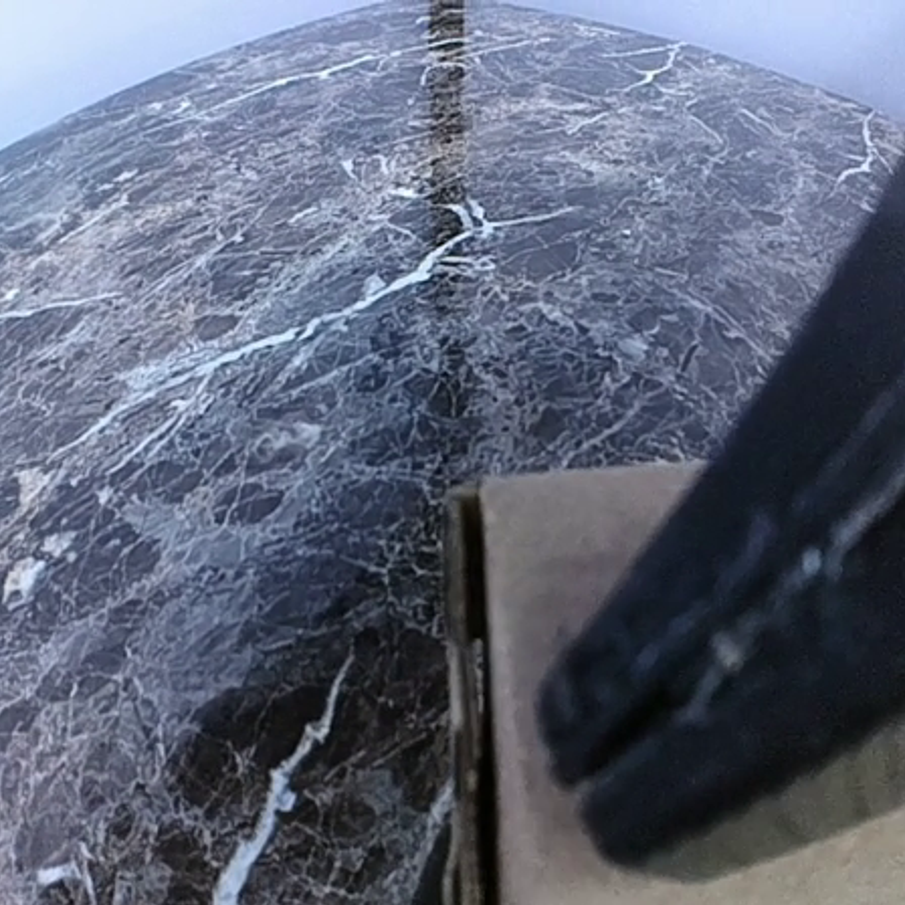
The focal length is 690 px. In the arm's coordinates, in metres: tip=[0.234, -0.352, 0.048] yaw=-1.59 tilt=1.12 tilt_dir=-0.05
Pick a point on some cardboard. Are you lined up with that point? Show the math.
Cardboard: at (538, 544)
Spot straight below the gripper: (500, 855)
Error right in the image ≈ 0.002 m
Error up in the image ≈ 0.018 m
Image right, in the arm's axes = (cos(yaw), sin(yaw)) = (cos(-1.59), sin(-1.59)) = (-0.019, -1.000)
Image up, in the arm's axes = (-sin(yaw), cos(yaw)) = (1.000, -0.019)
Move = error right × image right + error up × image up = 0.002 × (-0.019, -1.000) + 0.018 × (1.000, -0.019) = (0.018, -0.002) m
Target = tip + move = (0.234, -0.352) + (0.018, -0.002) = (0.252, -0.354) m
Distance to move = √(0.018² + (-0.002)²) = 0.018 m
Lined up (within 0.02 m)? 0.018 < 0.02, so yes
